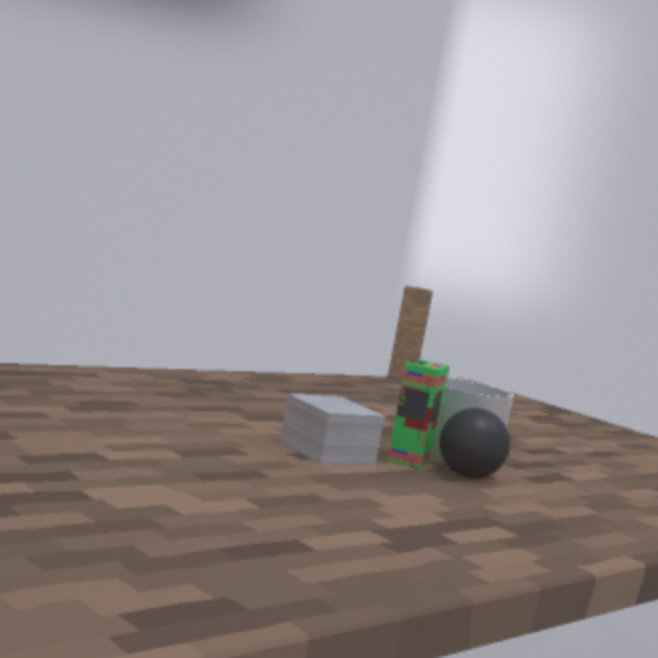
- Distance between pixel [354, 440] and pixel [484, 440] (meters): 0.101
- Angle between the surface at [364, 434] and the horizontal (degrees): 90
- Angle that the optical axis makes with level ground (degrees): 6
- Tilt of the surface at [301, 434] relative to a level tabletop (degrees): 90
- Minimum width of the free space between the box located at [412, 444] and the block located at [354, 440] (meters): 0.020
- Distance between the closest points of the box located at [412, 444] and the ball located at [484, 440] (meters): 0.008
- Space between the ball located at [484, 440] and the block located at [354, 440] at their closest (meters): 0.050
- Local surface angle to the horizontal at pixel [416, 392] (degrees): 90
